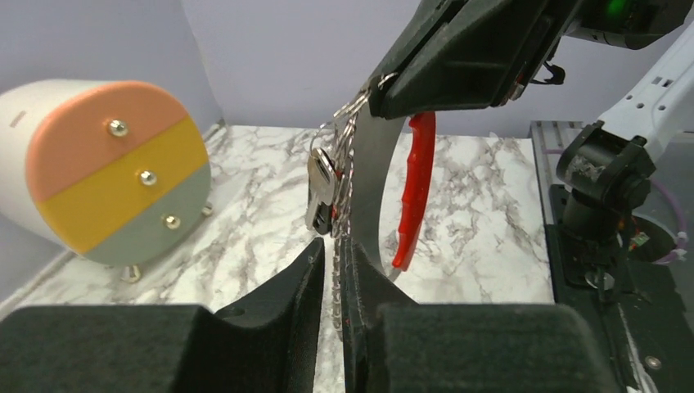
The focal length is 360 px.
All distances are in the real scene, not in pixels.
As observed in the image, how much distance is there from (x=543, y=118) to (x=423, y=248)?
429 millimetres

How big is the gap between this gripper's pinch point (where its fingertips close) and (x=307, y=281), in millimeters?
53

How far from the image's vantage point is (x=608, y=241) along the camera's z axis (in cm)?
44.8

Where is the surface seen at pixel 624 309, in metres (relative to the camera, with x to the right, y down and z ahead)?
(0.303, 0.120, 0.388)

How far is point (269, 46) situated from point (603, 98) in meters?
0.680

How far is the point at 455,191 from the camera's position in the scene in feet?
1.921

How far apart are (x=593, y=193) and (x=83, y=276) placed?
0.703 meters

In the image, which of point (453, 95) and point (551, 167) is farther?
point (551, 167)

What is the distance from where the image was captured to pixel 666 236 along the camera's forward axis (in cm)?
45.9

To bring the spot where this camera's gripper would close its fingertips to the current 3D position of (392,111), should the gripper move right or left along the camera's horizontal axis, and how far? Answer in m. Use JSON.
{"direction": "right", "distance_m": 0.026}

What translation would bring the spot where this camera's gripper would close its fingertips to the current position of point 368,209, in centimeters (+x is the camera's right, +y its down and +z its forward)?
(1.7, -1.4, 3.1)

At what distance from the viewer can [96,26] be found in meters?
0.594

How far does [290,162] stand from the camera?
0.716 metres

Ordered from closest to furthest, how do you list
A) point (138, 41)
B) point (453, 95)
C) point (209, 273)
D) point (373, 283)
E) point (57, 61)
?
1. point (373, 283)
2. point (453, 95)
3. point (209, 273)
4. point (57, 61)
5. point (138, 41)

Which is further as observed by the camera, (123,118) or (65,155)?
(123,118)

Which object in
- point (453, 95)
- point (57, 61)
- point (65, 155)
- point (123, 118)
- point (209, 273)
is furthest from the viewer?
point (57, 61)

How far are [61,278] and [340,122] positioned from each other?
23.43 inches

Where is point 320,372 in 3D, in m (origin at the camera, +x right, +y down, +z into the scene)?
(-0.032, 0.184, 0.378)

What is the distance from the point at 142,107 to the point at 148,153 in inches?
2.35

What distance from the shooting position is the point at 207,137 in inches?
33.76

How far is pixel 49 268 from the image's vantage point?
55.2 centimetres

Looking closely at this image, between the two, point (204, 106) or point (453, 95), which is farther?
point (204, 106)

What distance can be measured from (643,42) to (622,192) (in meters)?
0.181

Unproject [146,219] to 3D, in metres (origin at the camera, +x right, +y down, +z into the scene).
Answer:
(-0.282, 0.025, 0.488)

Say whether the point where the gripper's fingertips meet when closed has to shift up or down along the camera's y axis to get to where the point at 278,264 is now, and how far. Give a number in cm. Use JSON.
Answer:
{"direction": "down", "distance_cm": 7.2}

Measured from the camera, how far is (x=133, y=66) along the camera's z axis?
0.672 meters

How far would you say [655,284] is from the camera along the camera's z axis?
1.335ft
